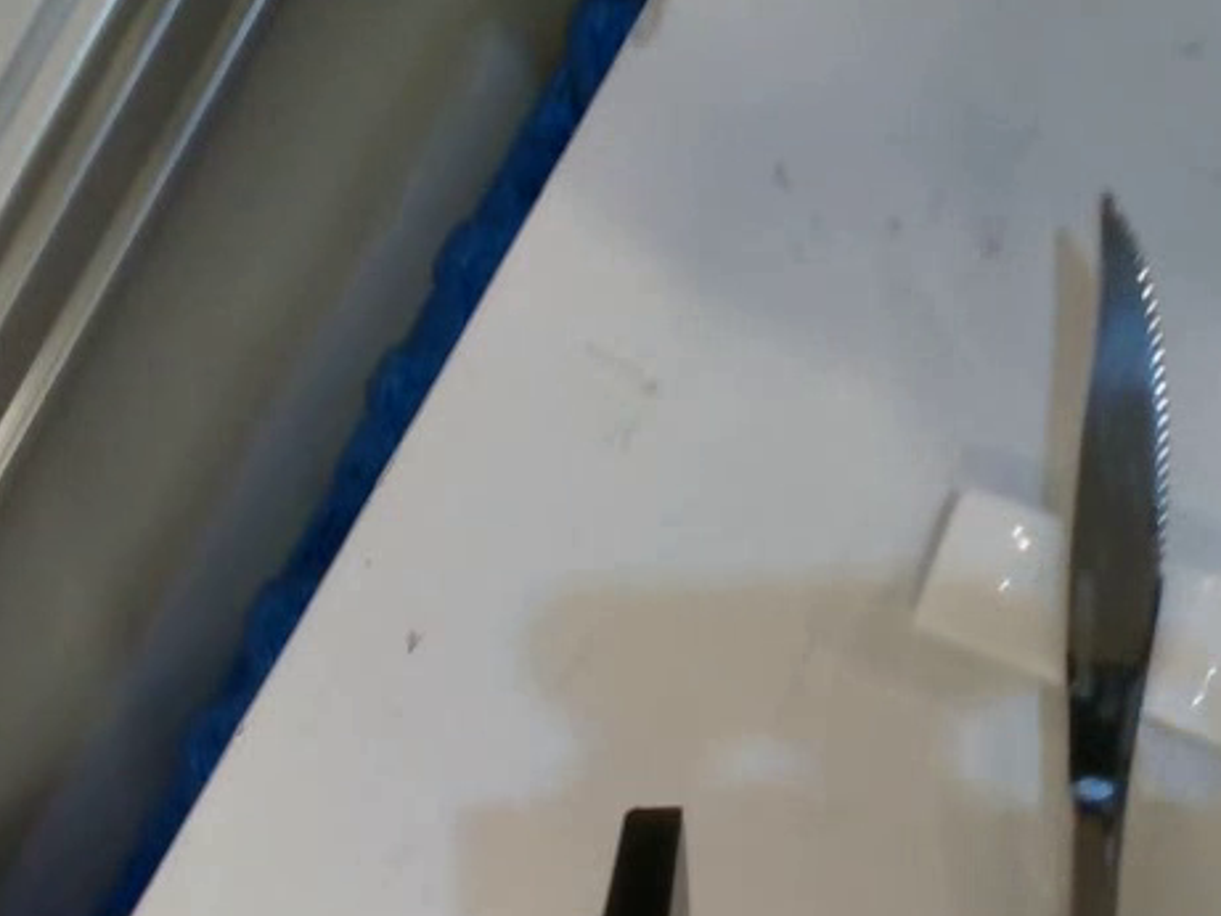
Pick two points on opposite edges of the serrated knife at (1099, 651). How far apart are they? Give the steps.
True span: about 1.6 cm
Edge pixels: (1067, 650), (1151, 654)
Span in pixels = sqrt((1151 - 1067)^2 + (654 - 650)^2) = 84 px
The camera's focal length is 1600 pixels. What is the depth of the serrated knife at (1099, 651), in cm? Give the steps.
Distance = focal length * true span / span in pixels = 1600 * 1.6 / 84 = 30.5 cm
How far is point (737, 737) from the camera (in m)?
0.34
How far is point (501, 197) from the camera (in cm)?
61.5
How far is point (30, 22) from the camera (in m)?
0.41
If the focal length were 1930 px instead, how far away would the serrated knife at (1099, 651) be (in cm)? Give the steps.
Distance = focal length * true span / span in pixels = 1930 * 1.6 / 84 = 36.8 cm
